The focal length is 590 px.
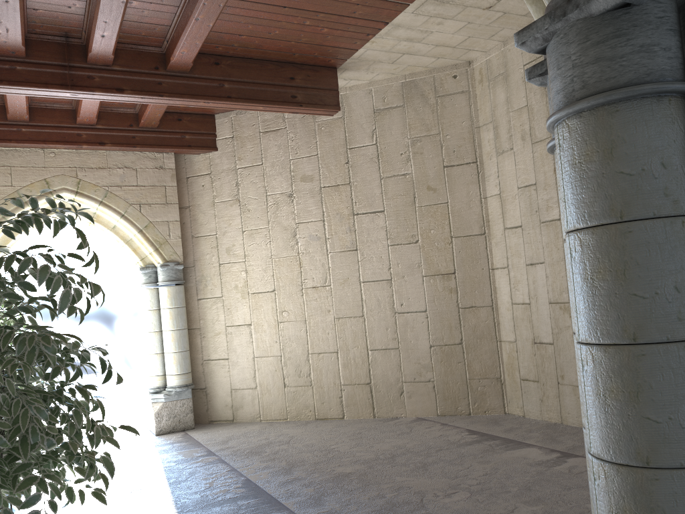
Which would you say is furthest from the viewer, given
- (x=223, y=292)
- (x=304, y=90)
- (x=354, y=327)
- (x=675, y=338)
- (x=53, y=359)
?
(x=223, y=292)

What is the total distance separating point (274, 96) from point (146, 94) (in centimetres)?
108

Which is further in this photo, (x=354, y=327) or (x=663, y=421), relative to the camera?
(x=354, y=327)

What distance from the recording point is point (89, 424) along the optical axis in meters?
1.82

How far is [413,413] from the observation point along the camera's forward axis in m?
5.78

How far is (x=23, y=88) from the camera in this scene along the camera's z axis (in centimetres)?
427

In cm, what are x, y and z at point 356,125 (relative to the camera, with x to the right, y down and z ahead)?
(14, -160, 595)

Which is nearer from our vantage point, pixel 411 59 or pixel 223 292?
pixel 411 59

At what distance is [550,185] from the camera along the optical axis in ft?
16.0

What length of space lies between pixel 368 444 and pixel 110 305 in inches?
174

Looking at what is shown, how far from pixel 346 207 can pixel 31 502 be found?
471 centimetres

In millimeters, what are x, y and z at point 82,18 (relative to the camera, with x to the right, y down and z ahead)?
(-1822, -1866, 4155)

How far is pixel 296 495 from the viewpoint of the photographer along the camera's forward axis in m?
3.73

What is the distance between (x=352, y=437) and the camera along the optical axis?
5.17m

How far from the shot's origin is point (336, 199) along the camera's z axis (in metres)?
6.01

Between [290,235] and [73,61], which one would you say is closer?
[73,61]

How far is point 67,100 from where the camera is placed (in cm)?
564

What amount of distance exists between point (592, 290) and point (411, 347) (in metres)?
4.65

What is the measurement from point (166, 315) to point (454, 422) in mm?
3119

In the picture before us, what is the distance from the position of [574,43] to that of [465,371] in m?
4.70

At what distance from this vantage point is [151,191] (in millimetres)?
6207

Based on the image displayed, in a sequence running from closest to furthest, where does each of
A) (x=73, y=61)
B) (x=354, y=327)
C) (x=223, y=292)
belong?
(x=73, y=61), (x=354, y=327), (x=223, y=292)

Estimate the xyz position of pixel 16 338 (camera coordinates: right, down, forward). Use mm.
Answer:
(-890, 146, 1617)
